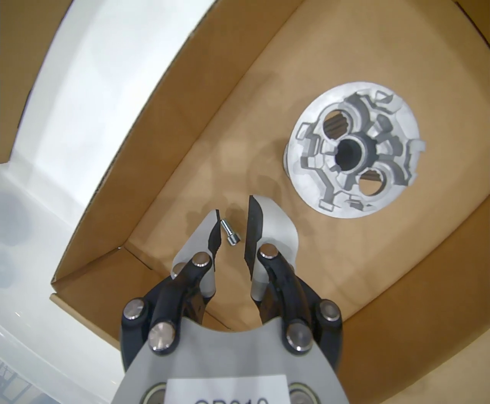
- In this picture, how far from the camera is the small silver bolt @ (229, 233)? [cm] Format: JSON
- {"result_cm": 15}
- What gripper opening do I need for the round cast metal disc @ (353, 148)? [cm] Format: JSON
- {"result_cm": 6}
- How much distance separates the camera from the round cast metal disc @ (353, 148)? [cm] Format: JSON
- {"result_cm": 8}
